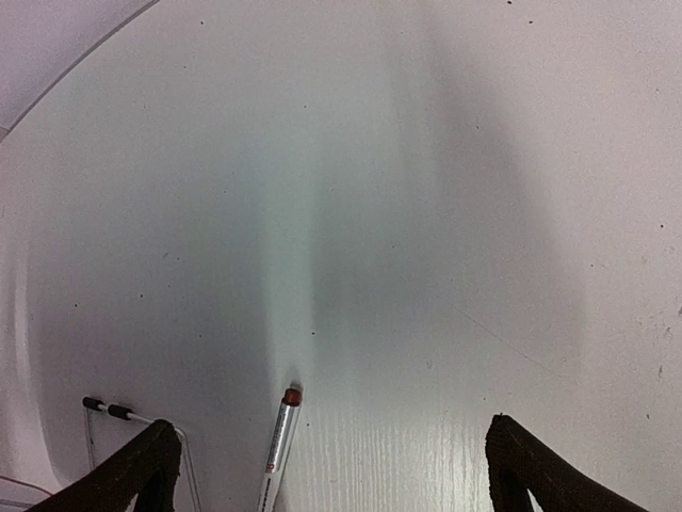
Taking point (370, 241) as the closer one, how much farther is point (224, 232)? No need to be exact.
Approximately 4 cm.
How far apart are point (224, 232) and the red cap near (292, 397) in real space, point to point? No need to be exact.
Approximately 12 cm.
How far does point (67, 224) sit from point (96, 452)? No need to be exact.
Approximately 24 cm.
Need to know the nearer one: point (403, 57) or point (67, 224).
Point (403, 57).
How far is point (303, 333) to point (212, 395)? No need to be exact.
Approximately 8 cm.
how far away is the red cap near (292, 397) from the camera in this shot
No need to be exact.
Approximately 20 cm.
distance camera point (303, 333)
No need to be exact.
Approximately 21 cm.
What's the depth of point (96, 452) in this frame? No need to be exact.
Approximately 28 cm.
